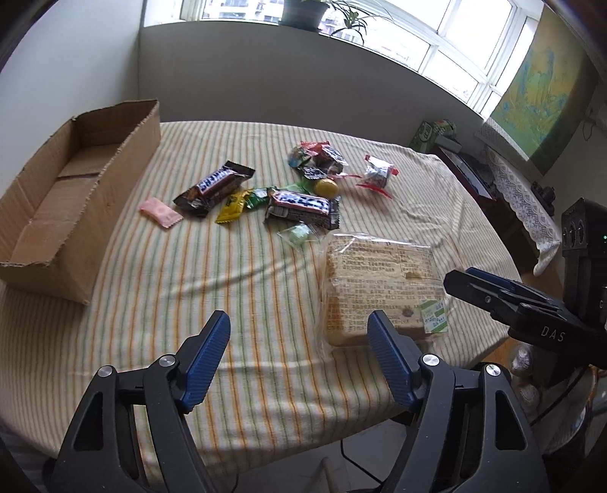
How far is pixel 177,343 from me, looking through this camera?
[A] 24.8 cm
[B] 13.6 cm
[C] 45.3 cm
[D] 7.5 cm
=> [B] 13.6 cm
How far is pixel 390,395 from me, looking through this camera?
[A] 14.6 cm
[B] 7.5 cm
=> [A] 14.6 cm
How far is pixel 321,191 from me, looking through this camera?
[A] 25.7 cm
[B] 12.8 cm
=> [A] 25.7 cm
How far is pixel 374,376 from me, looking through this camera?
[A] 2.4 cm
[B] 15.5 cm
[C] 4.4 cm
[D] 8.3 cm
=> [B] 15.5 cm
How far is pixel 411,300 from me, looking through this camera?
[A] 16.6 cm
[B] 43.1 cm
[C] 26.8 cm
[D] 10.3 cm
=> [A] 16.6 cm
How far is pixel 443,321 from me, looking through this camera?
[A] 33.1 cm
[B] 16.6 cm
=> [B] 16.6 cm
